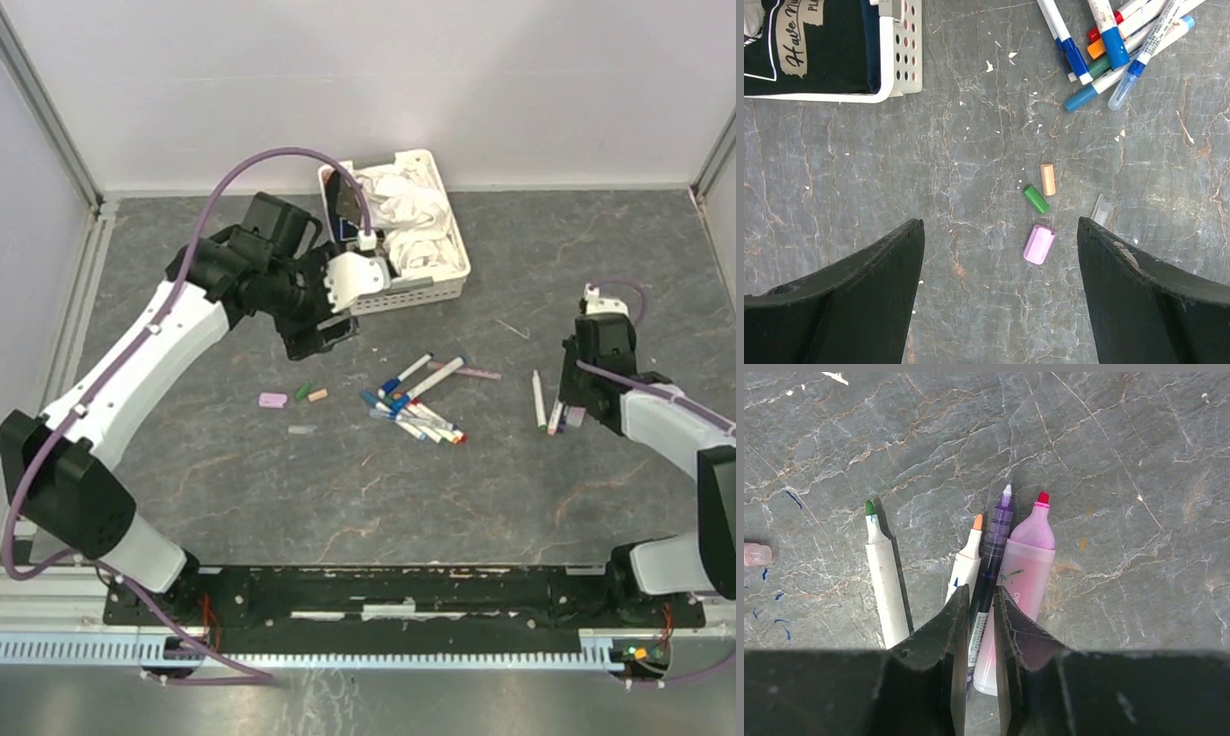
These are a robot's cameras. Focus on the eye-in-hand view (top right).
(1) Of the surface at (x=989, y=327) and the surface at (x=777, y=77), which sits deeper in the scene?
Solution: The surface at (x=989, y=327)
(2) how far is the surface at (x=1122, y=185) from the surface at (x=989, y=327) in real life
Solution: About 23.3 centimeters
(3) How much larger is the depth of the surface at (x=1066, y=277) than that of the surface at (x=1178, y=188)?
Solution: About 5.5 centimeters
